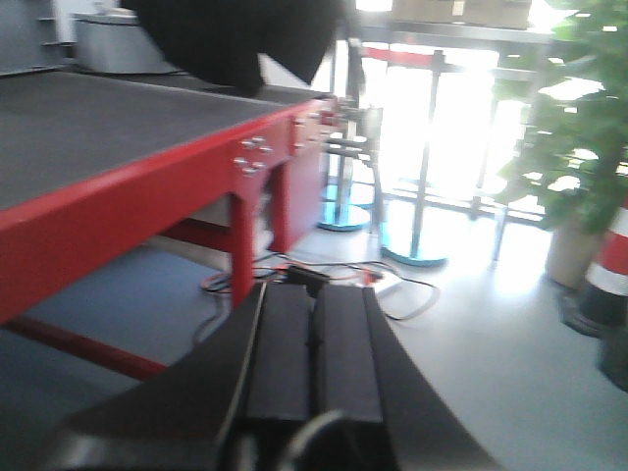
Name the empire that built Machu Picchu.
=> The Inca Empire built Machu Picchu.
Camera distance of the point at [498, 431] in m?
=> 1.26 m.
What's the distance from my viewpoint to the table at [147, 178] in m?
=> 0.62 m.
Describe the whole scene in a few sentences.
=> The view is close to a smooth grey floor, with dark gripper parts at the bottom edge and a bolted red table frame with a dark top on the left. Cables lie on the floor near the table, and stools with round blue bases stand beyond them. Bright light comes through windows at the back, with a green plant and a red, white and black post on the right.
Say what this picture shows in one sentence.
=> A low view across a floor shows a red-framed table with a dark top on the left, and bright windows and a leafy plant in the background.
